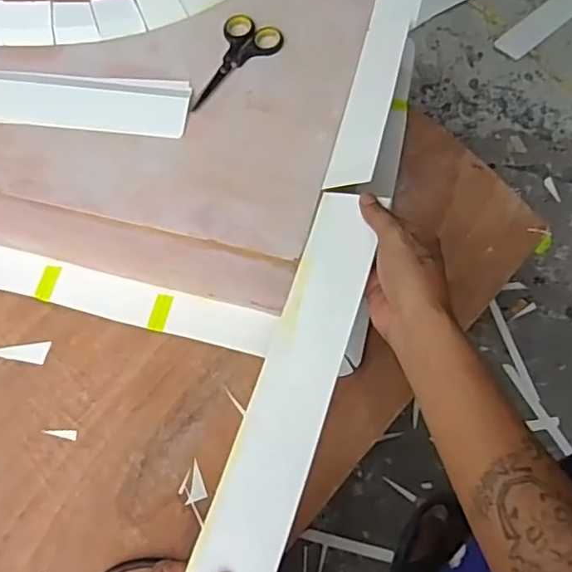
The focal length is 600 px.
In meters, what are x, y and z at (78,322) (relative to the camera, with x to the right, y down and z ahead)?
(-0.220, 0.038, 0.626)

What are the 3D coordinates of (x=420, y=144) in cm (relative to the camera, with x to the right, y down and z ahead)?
(16.5, -17.5, 74.5)

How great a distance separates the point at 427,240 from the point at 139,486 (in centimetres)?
34.4

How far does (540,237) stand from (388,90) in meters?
0.26

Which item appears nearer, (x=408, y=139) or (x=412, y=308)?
(x=412, y=308)

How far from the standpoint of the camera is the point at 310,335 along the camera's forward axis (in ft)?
1.56

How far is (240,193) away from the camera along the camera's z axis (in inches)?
21.51

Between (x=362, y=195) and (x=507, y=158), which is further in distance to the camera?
(x=507, y=158)

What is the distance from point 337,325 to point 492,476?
0.16 metres

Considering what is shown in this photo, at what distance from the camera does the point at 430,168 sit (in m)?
0.73

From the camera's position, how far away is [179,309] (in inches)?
24.91

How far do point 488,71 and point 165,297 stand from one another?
836 millimetres

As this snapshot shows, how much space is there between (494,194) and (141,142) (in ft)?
1.35

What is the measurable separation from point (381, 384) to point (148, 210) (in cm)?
29.0

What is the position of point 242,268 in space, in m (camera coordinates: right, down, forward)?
(-0.041, -0.016, 0.547)

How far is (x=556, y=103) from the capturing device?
1130 mm

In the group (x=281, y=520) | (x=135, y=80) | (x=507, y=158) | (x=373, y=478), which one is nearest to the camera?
(x=281, y=520)

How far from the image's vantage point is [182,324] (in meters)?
0.63

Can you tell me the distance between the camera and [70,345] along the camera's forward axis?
0.62 m

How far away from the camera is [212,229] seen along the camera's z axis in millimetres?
529

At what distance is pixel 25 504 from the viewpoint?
54.3 cm

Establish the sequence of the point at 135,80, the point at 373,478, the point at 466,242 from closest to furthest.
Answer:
1. the point at 135,80
2. the point at 466,242
3. the point at 373,478

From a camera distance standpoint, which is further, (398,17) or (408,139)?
(408,139)
